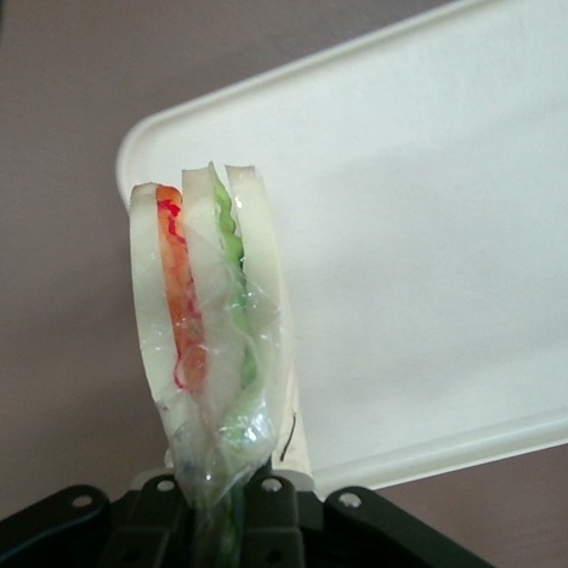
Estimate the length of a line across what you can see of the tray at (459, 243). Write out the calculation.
Real size ~ 27.2 cm
Opposite edges: (371, 34), (474, 463)
Apparent size = sqrt((474 - 371)**2 + (463 - 34)**2) = 441 px
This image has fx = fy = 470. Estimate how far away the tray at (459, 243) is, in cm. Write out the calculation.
Distance from the camera = focal length * real size / apparent size = 470 * 27.2 / 441 = 29.0 cm
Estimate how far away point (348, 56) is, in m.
0.252
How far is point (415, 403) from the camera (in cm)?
30.5
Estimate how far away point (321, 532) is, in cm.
10.6
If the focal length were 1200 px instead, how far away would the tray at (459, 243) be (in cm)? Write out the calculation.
Distance from the camera = focal length * real size / apparent size = 1200 * 27.2 / 441 = 74.0 cm
